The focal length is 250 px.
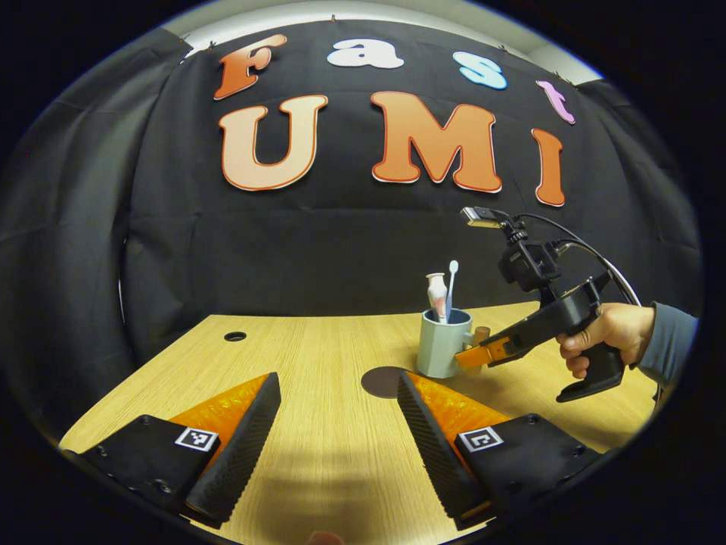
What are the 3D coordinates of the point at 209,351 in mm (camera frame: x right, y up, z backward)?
(-346, -205, -445)

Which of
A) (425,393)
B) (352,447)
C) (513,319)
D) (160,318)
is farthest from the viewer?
(513,319)

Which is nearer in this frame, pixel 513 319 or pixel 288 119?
pixel 288 119

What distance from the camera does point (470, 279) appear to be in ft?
2.364

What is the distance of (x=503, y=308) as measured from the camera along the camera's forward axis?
0.747 meters

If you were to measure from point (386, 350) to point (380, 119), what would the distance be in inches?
26.58

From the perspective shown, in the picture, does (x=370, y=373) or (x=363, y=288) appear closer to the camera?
(x=370, y=373)

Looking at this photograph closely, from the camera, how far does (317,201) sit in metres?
0.603

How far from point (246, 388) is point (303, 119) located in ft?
2.262

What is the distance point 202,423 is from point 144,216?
2.217ft

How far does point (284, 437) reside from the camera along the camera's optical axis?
24.5 centimetres

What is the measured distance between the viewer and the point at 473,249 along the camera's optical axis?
27.23 inches

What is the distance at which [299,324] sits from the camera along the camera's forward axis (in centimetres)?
64.1

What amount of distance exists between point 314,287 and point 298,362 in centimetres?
27.3

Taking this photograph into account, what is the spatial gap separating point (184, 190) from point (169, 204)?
0.071 meters

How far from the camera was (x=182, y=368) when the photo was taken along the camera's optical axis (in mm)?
358

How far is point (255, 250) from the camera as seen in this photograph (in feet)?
2.041

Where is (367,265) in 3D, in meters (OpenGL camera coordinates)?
(0.014, 0.023, -0.671)

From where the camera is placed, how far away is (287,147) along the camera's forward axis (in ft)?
1.797

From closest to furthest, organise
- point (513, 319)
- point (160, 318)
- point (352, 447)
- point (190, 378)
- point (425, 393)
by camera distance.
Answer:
point (425, 393) < point (352, 447) < point (190, 378) < point (160, 318) < point (513, 319)

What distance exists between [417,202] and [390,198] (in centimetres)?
7.6

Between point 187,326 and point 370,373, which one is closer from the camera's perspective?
point 370,373

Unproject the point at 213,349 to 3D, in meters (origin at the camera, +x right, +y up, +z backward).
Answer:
(-0.344, -0.203, -0.458)
